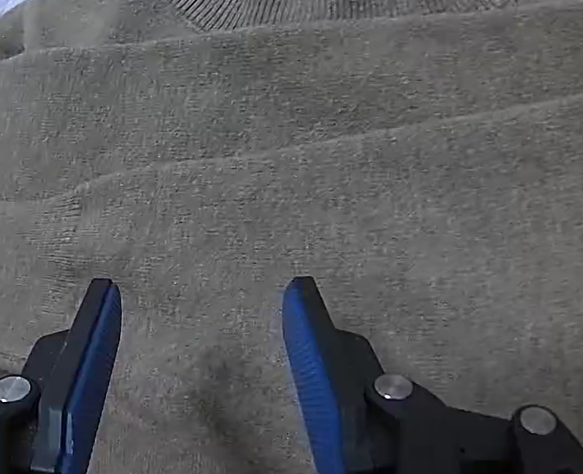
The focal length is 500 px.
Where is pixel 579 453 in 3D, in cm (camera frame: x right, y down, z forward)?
(4.9, 3.7, 6.8)

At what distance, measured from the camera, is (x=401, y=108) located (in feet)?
0.441

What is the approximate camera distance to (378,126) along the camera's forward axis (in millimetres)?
136

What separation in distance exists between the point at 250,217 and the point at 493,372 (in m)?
0.081

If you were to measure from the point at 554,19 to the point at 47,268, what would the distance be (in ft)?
0.619

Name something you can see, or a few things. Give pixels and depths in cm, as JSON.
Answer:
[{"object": "brown sweater", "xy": [416, 182], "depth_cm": 13.1}]

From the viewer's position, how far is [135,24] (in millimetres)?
165

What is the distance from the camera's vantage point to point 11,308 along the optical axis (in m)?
0.176

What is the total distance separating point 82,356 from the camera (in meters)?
0.088

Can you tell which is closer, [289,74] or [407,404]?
[407,404]

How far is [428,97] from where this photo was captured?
0.132 metres

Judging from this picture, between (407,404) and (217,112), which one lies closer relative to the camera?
(407,404)

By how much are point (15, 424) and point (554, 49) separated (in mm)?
154

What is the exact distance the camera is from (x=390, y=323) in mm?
129

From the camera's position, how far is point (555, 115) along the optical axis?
120 millimetres

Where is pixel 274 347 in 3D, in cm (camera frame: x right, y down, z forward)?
(-0.4, 3.1, 13.9)

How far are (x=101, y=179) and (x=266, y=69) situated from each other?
69mm
